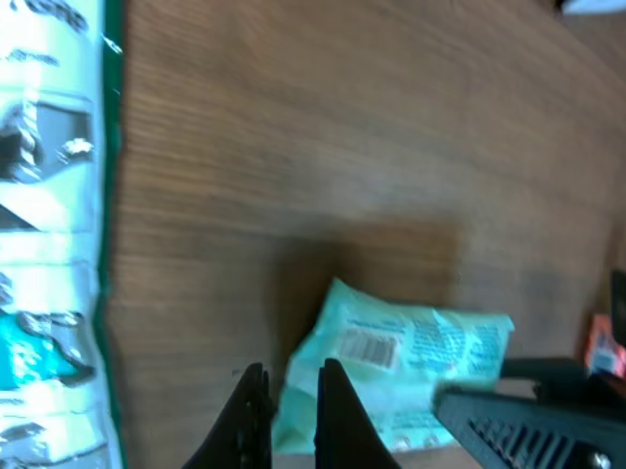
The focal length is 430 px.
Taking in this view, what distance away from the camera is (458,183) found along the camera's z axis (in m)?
0.238

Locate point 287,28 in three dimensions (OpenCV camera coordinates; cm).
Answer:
(-1.0, -8.3, 16.8)

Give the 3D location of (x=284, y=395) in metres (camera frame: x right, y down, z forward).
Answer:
(-0.012, 0.068, 0.179)

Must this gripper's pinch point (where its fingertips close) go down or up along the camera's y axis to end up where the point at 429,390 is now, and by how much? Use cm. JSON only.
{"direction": "down", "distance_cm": 4.0}

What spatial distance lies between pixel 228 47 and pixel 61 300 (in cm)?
10.5

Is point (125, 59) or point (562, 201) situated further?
point (562, 201)

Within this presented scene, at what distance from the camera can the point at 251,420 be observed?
0.070 meters

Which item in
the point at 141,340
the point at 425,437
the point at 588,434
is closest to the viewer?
the point at 141,340

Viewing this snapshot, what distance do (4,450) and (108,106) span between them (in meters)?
0.110

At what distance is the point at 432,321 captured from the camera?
205 millimetres

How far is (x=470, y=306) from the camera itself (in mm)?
261

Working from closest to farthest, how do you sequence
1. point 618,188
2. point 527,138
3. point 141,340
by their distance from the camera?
point 141,340
point 527,138
point 618,188

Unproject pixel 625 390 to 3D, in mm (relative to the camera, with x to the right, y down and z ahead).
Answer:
(156, 78, 216)

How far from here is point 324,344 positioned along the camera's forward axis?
0.589 ft

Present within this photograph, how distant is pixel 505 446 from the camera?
0.191 m

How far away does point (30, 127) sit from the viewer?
11.3 centimetres

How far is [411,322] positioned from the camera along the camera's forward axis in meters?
0.196

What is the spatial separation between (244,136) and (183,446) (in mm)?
128

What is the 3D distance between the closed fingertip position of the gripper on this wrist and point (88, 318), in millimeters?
75

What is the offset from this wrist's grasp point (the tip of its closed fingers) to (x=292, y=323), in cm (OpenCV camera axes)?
(-0.4, 0.6, 9.6)

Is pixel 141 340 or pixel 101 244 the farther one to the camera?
pixel 141 340

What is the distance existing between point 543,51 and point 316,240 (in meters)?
0.195

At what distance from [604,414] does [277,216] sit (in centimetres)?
16.0

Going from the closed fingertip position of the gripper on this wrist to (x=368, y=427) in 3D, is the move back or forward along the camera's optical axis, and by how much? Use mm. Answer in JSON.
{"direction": "back", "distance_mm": 26}

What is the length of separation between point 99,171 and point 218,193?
0.046 metres

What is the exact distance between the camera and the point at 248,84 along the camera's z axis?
163 millimetres

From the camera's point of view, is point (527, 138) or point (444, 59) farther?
point (527, 138)
